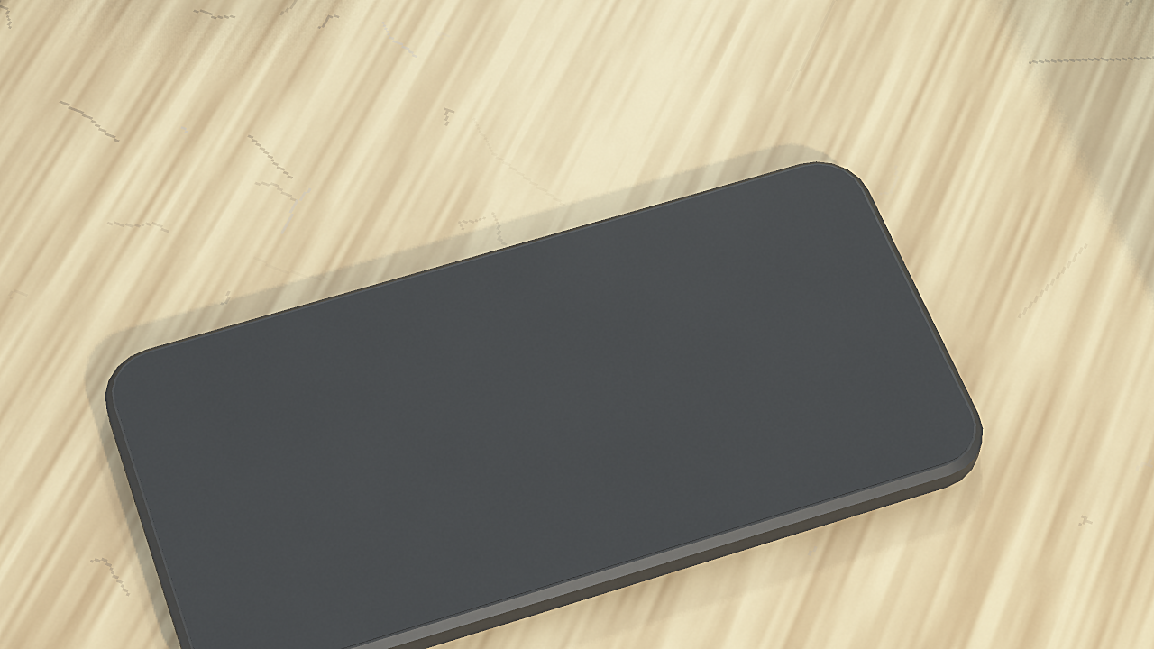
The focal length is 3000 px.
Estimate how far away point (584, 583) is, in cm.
56.7
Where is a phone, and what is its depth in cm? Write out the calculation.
Pixel: (541, 421)
Edges: (146, 538), (930, 316)
Apparent size = √((930 − 146)² + (538 − 316)²) = 815 px
Actual size ≈ 16.1 cm
Depth = focal length × actual size / apparent size = 3000 × 16.1 / 815 = 59.3 cm
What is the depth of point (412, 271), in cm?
61.2
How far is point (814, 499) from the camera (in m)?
0.576
